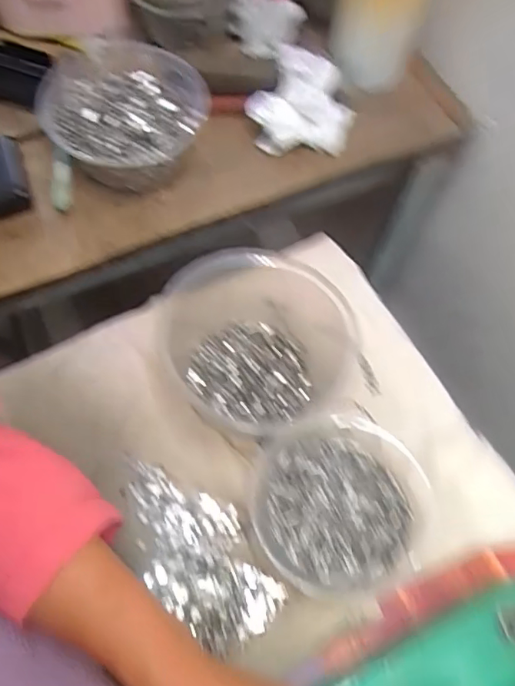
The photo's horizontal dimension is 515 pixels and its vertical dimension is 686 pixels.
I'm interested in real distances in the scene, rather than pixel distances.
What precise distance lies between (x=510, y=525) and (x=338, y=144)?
36.2 centimetres

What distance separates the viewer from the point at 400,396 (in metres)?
0.440

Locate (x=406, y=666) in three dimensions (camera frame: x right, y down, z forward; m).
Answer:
(0.090, 0.196, 0.312)

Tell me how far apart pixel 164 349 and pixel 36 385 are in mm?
109

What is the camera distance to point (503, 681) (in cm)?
30.0

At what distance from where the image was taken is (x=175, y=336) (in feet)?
1.481

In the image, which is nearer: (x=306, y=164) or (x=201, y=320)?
(x=201, y=320)

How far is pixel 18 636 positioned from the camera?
328 millimetres

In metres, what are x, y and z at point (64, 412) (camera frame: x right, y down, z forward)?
(-0.156, 0.056, 0.415)

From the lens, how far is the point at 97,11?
557 mm

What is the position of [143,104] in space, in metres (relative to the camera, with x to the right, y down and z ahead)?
(-0.101, -0.208, 0.468)

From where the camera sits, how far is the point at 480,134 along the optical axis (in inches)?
21.21

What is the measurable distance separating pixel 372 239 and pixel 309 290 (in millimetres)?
221

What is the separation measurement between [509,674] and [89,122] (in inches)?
19.67

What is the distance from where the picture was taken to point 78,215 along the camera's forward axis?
18.51 inches

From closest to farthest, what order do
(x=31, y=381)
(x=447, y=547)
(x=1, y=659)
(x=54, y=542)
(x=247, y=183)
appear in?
(x=54, y=542) → (x=1, y=659) → (x=447, y=547) → (x=31, y=381) → (x=247, y=183)

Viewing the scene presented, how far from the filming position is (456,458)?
0.411 meters

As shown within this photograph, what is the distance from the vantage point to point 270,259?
0.410 metres

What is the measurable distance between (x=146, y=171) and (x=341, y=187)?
19.8 centimetres

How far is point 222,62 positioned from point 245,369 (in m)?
0.322

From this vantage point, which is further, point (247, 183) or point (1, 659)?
point (247, 183)

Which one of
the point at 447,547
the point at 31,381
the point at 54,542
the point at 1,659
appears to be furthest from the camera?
the point at 31,381
